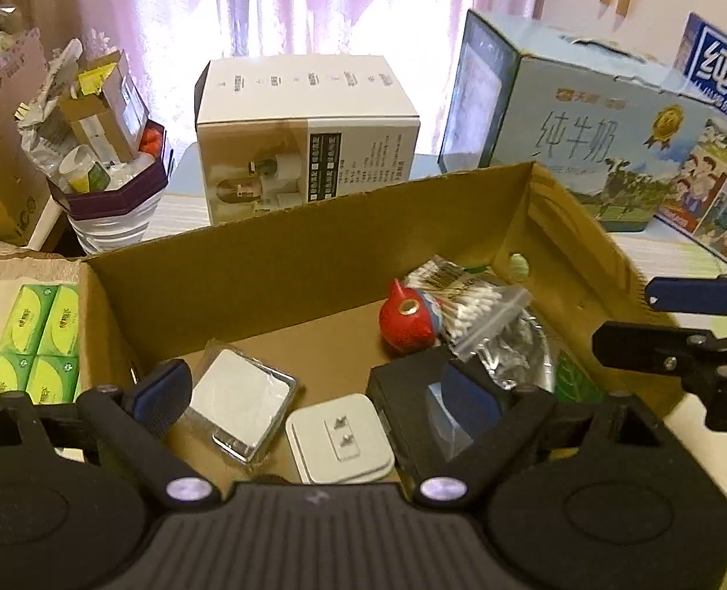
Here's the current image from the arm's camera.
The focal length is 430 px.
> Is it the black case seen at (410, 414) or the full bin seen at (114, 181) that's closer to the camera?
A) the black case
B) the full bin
A
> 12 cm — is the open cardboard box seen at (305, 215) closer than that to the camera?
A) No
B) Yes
A
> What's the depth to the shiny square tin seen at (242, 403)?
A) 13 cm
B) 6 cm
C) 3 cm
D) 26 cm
D
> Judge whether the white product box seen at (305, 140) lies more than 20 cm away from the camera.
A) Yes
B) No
A
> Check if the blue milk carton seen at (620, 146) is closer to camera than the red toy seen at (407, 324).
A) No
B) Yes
A
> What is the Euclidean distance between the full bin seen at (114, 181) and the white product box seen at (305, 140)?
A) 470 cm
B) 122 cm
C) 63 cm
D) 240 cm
C
